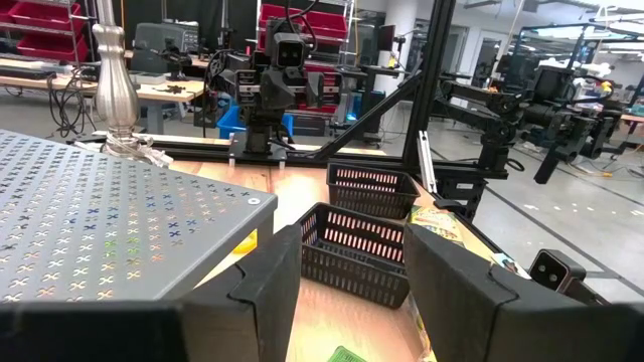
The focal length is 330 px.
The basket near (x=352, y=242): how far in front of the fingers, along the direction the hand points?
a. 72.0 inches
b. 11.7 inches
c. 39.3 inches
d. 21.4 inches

b. 11.7 inches

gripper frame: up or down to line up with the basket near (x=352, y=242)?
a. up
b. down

b. down

